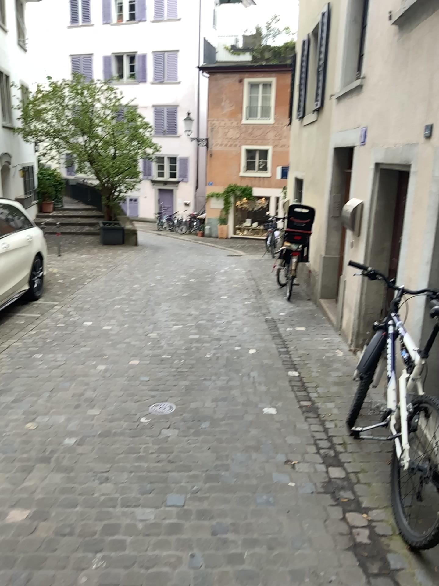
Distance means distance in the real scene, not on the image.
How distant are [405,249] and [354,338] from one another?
111 cm

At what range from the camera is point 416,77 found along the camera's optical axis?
3504mm

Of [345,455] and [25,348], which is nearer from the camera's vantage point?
[345,455]

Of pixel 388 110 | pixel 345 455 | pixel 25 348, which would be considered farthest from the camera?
pixel 25 348

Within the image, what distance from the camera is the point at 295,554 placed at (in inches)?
81.5

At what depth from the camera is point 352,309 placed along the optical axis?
4.80 metres

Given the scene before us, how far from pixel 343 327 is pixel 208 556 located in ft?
10.7

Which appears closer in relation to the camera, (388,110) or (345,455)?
(345,455)

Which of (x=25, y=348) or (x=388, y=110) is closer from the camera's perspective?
(x=388, y=110)

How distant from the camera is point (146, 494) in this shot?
8.12 feet

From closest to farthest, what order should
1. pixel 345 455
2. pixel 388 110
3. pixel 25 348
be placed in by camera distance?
pixel 345 455
pixel 388 110
pixel 25 348

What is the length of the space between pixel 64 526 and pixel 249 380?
6.67 ft

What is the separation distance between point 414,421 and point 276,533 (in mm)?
896

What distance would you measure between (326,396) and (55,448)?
1.97 meters

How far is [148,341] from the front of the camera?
498 cm

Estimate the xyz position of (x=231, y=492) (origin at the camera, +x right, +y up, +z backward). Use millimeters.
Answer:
(63, -1056, -2500)

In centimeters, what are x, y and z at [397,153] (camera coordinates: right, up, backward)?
(133, 99, -361)

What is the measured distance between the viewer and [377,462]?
109 inches

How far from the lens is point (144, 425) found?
10.5 ft

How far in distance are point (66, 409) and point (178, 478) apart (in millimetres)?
1187

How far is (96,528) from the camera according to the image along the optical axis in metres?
2.22

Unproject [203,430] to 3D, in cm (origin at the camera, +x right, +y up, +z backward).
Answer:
(-10, -93, -316)

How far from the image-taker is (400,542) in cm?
215
